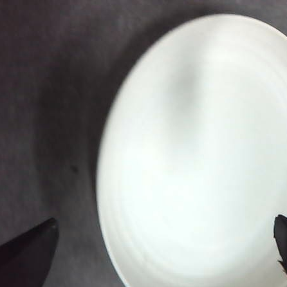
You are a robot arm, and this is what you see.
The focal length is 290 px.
* **gripper advance to level with the white plate at (213, 161):** 3.8 inches
* **side shift to align with the white plate at (213, 161):** Right: 1.3 inches
